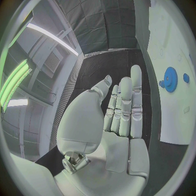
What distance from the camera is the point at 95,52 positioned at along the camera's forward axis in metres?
1.245

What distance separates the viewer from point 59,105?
115.3cm

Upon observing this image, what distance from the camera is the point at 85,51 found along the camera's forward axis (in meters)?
1.214

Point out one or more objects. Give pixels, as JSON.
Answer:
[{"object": "long lit ceiling lamp", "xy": [16, 77]}]

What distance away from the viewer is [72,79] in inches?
50.47

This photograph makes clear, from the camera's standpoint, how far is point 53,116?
112.6 centimetres

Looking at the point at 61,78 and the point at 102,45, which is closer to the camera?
the point at 102,45

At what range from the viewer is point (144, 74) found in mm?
632

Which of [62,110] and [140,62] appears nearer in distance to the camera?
[140,62]

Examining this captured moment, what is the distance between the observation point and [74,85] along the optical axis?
3.761ft

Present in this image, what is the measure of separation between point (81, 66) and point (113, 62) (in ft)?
2.576

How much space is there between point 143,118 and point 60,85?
6.316ft

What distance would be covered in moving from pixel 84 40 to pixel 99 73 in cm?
75.7

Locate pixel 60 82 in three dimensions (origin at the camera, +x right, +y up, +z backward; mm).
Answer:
(-1117, 362, -1433)

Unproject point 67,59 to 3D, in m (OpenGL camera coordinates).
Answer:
(-1.206, 1.220, -1.796)

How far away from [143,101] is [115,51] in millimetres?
977

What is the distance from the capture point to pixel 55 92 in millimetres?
1370

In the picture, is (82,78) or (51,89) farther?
(51,89)
